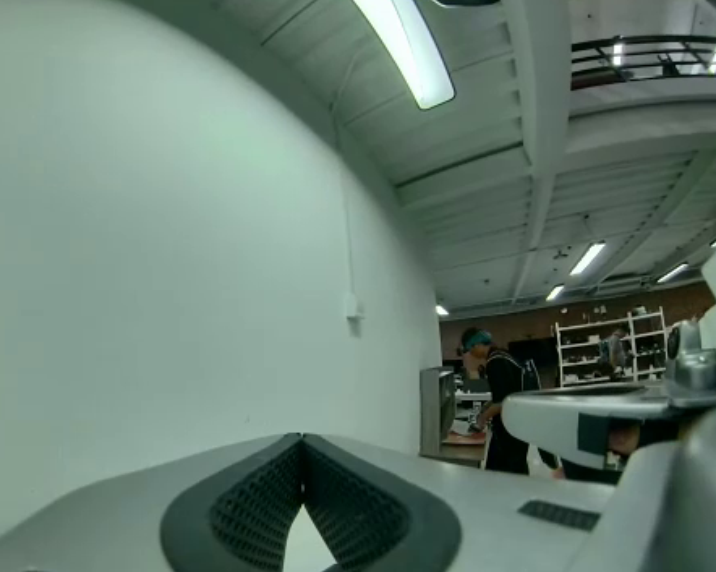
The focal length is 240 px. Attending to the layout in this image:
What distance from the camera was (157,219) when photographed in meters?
0.404

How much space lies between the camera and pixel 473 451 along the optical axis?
1.553m

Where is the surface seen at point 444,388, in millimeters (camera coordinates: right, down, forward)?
(730, 809, 1904)

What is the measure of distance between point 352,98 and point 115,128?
1.372 m

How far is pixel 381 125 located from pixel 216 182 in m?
1.408

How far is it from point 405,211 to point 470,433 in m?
2.047

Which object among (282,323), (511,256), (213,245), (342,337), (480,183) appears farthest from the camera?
(511,256)

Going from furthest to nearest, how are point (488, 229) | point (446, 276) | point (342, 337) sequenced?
point (446, 276) > point (488, 229) > point (342, 337)

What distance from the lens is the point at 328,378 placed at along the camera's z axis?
31.94 inches

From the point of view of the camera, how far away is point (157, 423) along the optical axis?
31.4 cm

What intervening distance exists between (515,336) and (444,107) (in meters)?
5.594

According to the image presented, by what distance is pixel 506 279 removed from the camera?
4925 millimetres

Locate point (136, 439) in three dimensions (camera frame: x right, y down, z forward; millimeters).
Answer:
(-382, 272, 270)

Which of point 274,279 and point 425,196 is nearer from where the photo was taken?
point 274,279

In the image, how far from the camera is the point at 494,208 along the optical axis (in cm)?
263.7

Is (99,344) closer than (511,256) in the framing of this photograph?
Yes

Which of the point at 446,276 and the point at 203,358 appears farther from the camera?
the point at 446,276

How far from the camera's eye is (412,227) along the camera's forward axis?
2468 mm

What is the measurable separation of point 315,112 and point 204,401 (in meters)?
1.401

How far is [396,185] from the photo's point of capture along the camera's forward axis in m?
2.203

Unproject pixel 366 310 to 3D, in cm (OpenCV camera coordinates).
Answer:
(4.4, 11.5, 118.1)

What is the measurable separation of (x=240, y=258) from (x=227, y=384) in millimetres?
322

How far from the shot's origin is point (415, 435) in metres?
1.569
